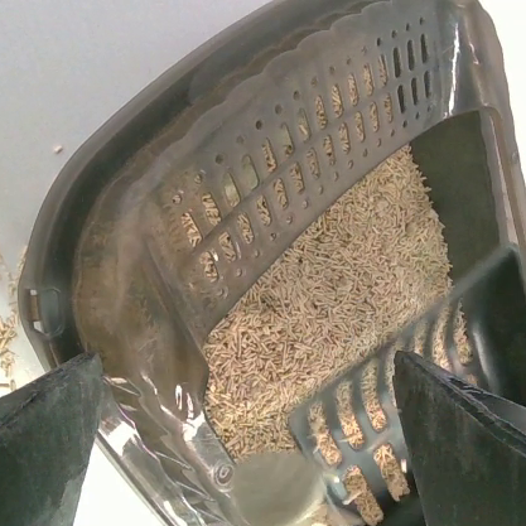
Is the litter box at <415, 66> within a radius of 6 cm around the gripper fingertips?
no
Is the black slotted scoop at <507, 365> within a radius of 5 cm around the gripper fingertips?
no
